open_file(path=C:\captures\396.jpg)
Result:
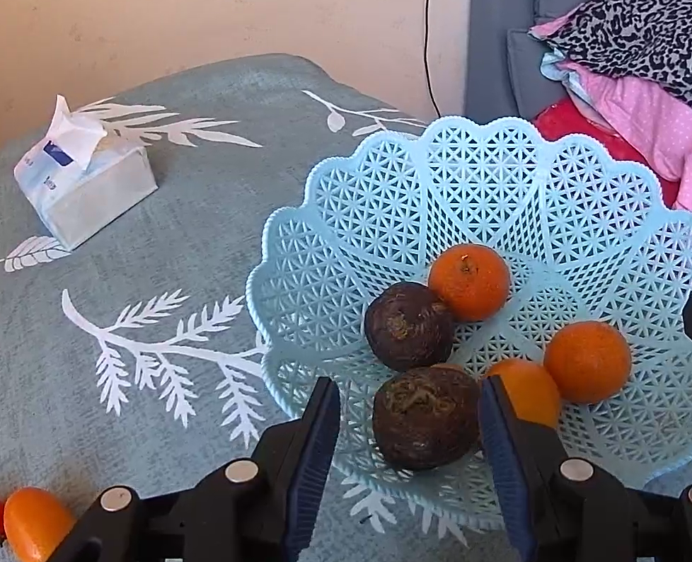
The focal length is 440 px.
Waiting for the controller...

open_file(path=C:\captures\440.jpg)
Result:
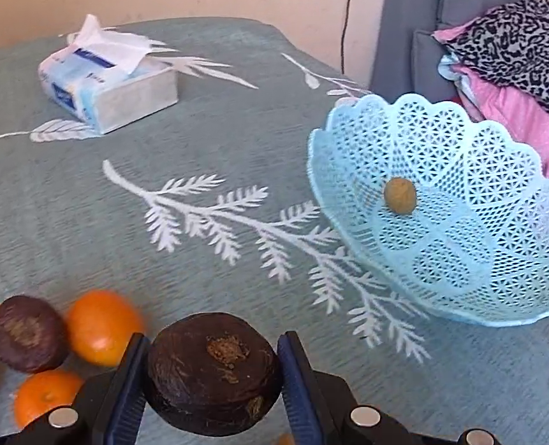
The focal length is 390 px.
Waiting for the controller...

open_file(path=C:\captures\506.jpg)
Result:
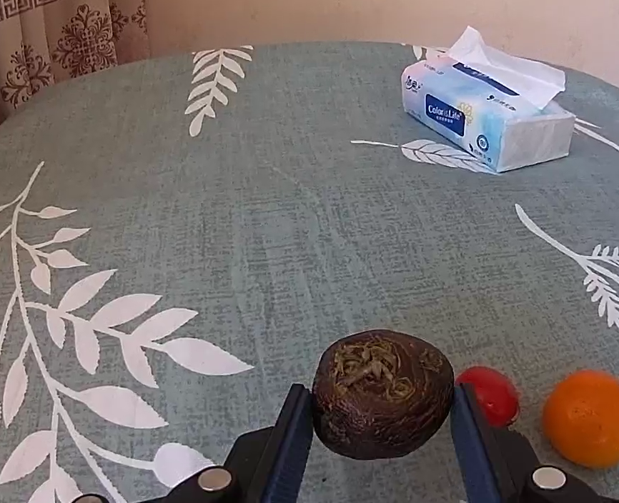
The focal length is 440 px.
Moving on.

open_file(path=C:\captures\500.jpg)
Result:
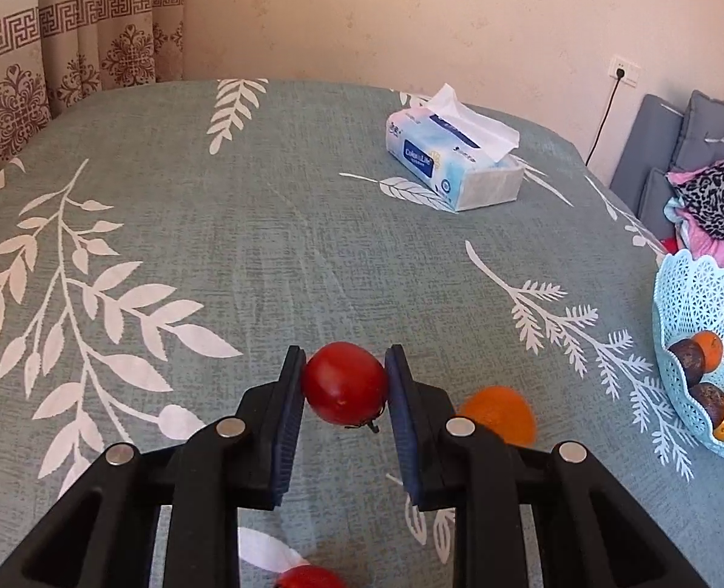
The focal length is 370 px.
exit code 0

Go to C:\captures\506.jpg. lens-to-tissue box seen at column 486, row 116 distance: 28.4cm
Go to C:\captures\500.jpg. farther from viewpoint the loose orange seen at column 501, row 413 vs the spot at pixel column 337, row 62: the spot at pixel column 337, row 62
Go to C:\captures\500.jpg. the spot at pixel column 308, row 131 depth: 37.8cm
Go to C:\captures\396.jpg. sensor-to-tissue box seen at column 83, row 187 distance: 26.8cm
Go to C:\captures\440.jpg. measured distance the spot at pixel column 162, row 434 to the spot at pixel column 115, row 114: 26.9cm
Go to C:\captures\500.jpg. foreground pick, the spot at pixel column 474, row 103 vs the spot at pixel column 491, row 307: the spot at pixel column 491, row 307
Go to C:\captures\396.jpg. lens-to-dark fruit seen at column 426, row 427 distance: 13.5cm
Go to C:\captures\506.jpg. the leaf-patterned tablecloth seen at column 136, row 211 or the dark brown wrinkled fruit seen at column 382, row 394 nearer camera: the dark brown wrinkled fruit
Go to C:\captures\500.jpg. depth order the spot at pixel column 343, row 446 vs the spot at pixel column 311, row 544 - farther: the spot at pixel column 343, row 446
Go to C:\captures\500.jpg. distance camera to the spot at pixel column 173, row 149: 32.1cm
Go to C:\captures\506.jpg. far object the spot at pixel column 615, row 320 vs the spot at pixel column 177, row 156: the spot at pixel column 177, row 156
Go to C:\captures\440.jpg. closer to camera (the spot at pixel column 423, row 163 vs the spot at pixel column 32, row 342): the spot at pixel column 32, row 342
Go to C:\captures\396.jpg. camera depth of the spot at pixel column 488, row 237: 24.7cm
